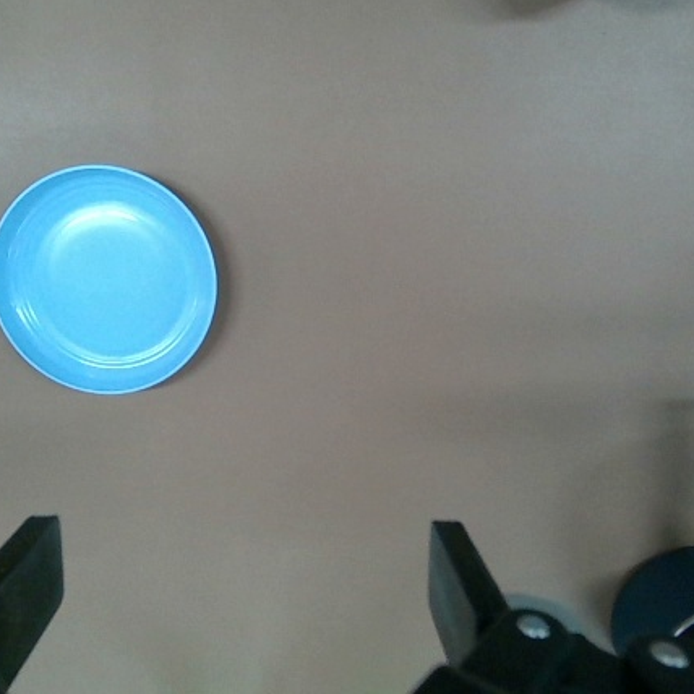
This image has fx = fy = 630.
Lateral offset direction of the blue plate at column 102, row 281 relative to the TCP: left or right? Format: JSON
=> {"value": "left"}
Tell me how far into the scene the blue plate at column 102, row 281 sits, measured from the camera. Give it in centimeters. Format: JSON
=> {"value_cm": 55.8}
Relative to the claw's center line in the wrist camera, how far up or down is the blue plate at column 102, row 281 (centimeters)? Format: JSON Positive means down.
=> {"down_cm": -3.7}
